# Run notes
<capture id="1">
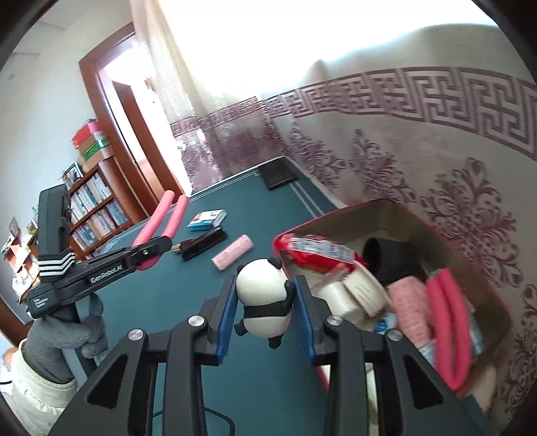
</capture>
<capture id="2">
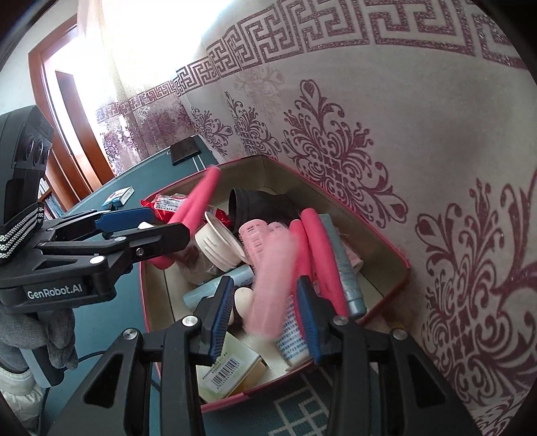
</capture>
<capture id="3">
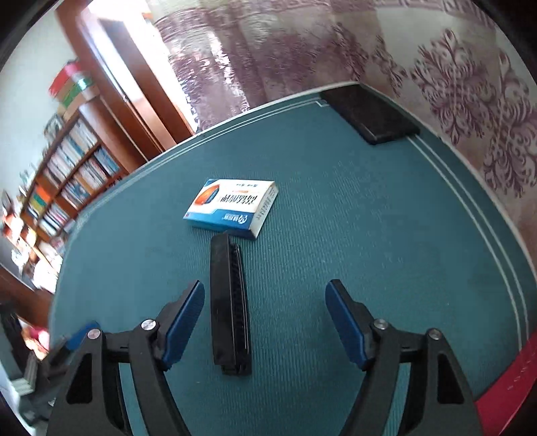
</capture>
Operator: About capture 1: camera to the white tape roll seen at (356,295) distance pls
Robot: 6.5 inches.
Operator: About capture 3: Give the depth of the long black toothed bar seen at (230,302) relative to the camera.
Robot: 4.9 inches.
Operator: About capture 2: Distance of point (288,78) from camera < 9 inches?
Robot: Yes.
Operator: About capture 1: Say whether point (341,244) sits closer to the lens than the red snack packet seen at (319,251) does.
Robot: No.
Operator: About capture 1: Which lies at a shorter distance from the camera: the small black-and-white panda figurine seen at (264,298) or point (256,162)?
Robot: The small black-and-white panda figurine seen at (264,298).
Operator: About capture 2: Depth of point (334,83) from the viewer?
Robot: 3.8 inches.
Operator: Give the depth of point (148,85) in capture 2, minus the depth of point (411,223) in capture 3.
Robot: 12.7 inches.
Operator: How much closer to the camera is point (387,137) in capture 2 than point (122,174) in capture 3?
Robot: 38.3 inches.
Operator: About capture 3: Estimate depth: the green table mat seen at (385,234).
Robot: 5.4 inches.
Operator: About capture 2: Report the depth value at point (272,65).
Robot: 5.1 inches.
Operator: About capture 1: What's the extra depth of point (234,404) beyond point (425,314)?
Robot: 0.9 inches.
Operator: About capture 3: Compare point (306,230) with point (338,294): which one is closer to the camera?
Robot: Point (338,294).
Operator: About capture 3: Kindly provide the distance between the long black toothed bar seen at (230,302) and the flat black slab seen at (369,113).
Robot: 10.4 inches.
